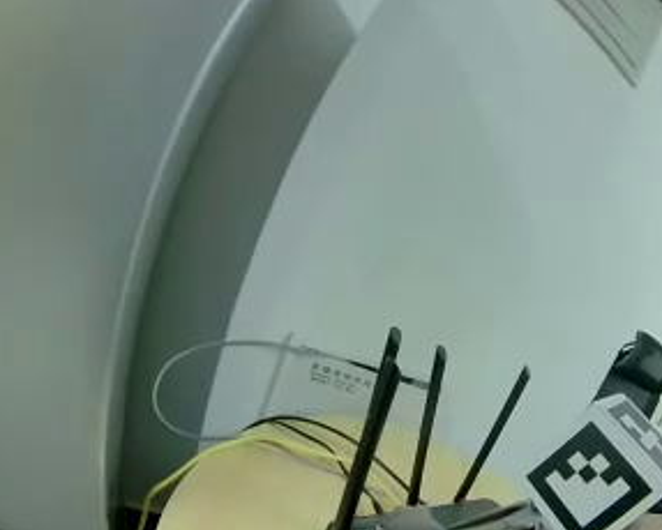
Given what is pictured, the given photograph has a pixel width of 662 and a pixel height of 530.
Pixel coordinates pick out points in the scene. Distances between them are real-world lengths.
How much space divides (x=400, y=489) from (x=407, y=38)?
676 mm

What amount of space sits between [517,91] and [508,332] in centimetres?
47.3

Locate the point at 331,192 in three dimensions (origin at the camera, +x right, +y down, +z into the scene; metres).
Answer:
(-0.002, -0.110, 0.553)

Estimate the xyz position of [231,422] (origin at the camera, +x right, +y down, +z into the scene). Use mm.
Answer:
(-185, 263, 584)

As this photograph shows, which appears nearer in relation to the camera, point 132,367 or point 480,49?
point 480,49

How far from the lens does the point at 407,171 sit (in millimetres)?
563

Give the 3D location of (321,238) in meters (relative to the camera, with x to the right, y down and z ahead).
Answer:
(-0.014, -0.041, 0.562)

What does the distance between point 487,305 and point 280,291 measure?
1.253 ft

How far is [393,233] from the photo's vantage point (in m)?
0.576

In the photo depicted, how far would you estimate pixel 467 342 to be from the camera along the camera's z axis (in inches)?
24.74

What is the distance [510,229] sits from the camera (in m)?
0.603

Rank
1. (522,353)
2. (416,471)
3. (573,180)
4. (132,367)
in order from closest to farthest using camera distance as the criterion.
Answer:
(416,471)
(573,180)
(522,353)
(132,367)

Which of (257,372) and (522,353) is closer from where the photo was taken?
(257,372)

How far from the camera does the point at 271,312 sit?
568 millimetres

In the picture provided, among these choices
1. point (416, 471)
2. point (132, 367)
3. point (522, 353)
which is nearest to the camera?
point (416, 471)

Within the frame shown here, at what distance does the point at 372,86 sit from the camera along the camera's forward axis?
1.758 ft

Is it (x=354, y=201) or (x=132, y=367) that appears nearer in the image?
(x=354, y=201)

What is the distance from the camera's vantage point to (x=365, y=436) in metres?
0.203

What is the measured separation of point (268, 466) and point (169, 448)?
45.5cm

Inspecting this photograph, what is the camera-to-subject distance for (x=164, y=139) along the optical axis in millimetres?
212

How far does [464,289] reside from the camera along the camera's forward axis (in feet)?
1.997

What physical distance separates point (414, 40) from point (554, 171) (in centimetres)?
35.3

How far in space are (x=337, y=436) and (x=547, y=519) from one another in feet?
1.278
